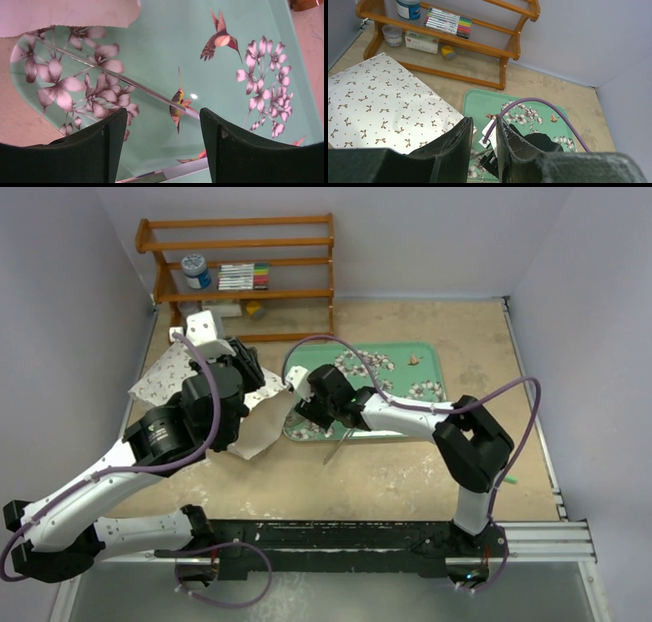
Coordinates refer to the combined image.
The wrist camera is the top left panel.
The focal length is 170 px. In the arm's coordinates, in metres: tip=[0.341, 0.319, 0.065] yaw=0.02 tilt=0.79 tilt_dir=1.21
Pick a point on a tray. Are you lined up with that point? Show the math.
Tray: at (172, 45)
Spot straight below the gripper: (149, 100)
Offset right in the image ≈ 0.028 m
Offset up in the image ≈ 0.062 m
Image right, in the arm's axes = (cos(yaw), sin(yaw)) = (cos(0.02), sin(0.02)) = (1.000, 0.020)
Image up, in the arm's axes = (-sin(yaw), cos(yaw)) = (-0.020, 1.000)
Move = offset right × image right + offset up × image up = 0.028 × (1.000, 0.020) + 0.062 × (-0.020, 1.000) = (0.027, 0.063) m
New position = tip + move = (0.341, 0.319) + (0.027, 0.063) = (0.368, 0.382) m
Distance to move = √(0.027² + 0.063²) = 0.069 m
Lined up (within 0.02 m)? 0.069 ≥ 0.02, so no
